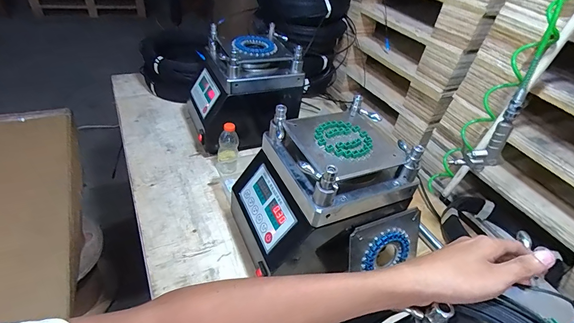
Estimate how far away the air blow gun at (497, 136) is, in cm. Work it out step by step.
Endpoints: (525, 88), (451, 164)
Physical size ~ 20.0 cm
Apparent size = sqrt((525 - 451)**2 + (164 - 88)**2) = 106 px
Focal length ~ 320 px
Depth = focal length * physical size / apparent size = 320 * 20.0 / 106 = 60.4 cm
